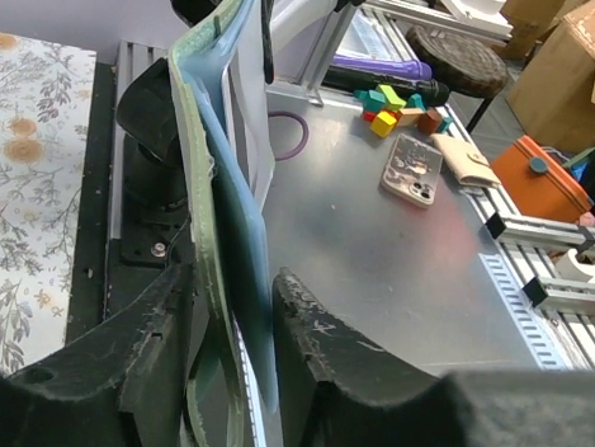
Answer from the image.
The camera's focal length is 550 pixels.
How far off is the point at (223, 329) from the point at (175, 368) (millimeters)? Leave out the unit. 24
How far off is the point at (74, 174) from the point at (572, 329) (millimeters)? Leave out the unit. 608
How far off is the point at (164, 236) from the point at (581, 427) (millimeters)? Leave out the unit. 523
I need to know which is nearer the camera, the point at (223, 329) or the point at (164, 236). point at (223, 329)
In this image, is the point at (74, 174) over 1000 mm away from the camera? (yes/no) no
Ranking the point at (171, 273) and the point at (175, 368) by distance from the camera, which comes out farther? point at (171, 273)
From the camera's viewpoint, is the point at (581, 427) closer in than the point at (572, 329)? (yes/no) yes
